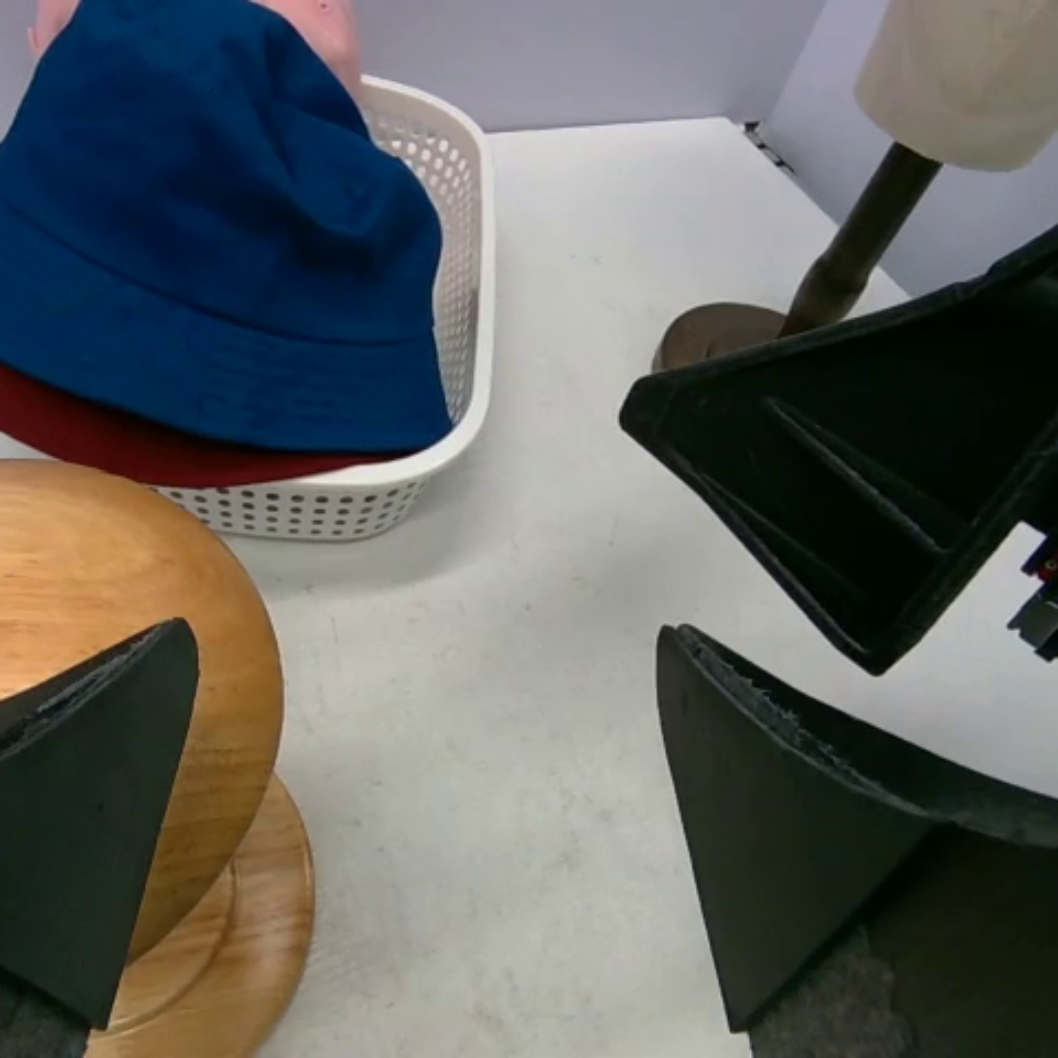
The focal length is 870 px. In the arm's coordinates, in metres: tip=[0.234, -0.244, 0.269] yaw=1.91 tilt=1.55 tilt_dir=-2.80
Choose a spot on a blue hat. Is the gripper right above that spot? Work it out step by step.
Blue hat: at (177, 221)
Spot straight below the gripper: (318, 961)
Offset right in the picture ≈ -0.093 m
Offset up in the picture ≈ 0.220 m
Picture right, in the arm's axes = (cos(yaw), sin(yaw)) = (cos(1.91), sin(1.91)) = (-0.333, 0.943)
Picture up, in the arm's axes = (-sin(yaw), cos(yaw)) = (-0.943, -0.333)
Move = offset right * picture right + offset up * picture up = -0.093 * (-0.333, 0.943) + 0.220 * (-0.943, -0.333) = (-0.176, -0.161) m
Target = tip + move = (0.234, -0.244) + (-0.176, -0.161) = (0.058, -0.405) m
Distance to move = sqrt((-0.176)^2 + (-0.161)^2) = 0.239 m
Lined up (within 0.02 m)? 0.239 >= 0.02, so no
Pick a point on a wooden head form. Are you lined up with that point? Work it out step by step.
Wooden head form: at (1, 596)
Spot straight below the gripper: (318, 961)
Offset right in the picture ≈ -0.078 m
Offset up in the picture ≈ 0.011 m
Picture right, in the arm's axes = (cos(yaw), sin(yaw)) = (cos(1.91), sin(1.91)) = (-0.333, 0.943)
Picture up, in the arm's axes = (-sin(yaw), cos(yaw)) = (-0.943, -0.333)
Move = offset right * picture right + offset up * picture up = -0.078 * (-0.333, 0.943) + 0.011 * (-0.943, -0.333) = (0.016, -0.077) m
Target = tip + move = (0.234, -0.244) + (0.016, -0.077) = (0.250, -0.321) m
Distance to move = sqrt(0.016^2 + (-0.077)^2) = 0.079 m
Lined up (within 0.02 m)? 0.079 >= 0.02, so no
